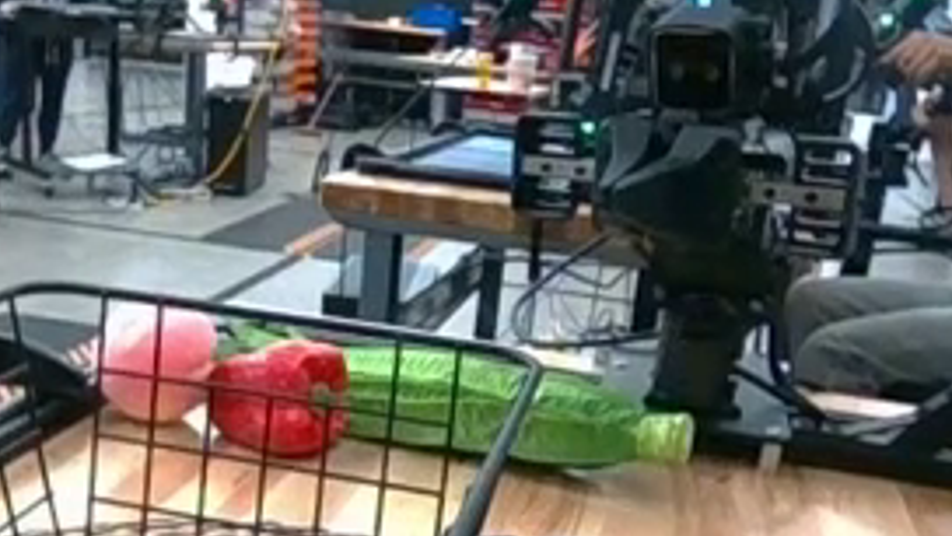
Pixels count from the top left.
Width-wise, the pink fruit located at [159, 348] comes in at 2.4 inches.
